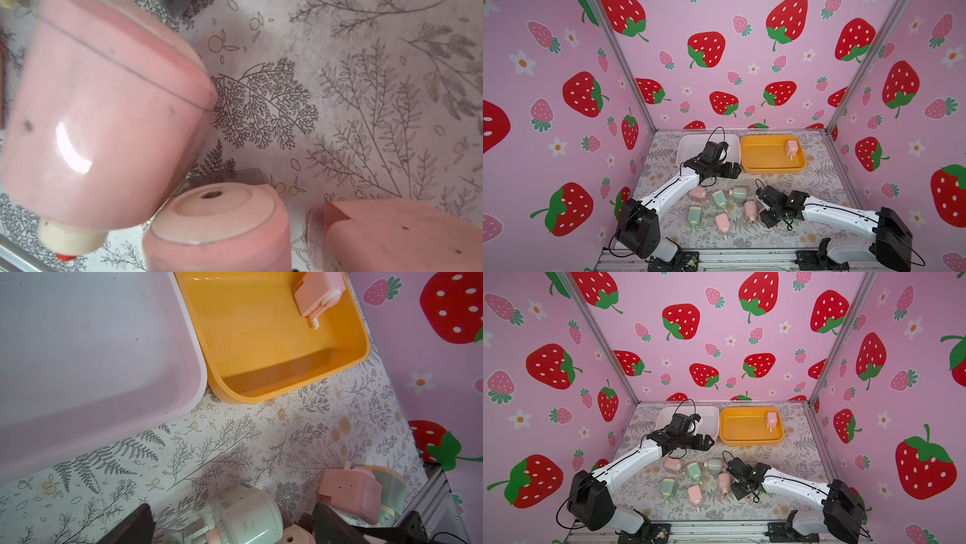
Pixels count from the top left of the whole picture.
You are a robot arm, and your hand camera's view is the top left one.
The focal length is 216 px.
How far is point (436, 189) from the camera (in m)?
0.141
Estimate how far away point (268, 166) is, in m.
0.144
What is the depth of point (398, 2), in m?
0.124
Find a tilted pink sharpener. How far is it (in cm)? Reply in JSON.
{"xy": [103, 109], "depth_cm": 5.6}
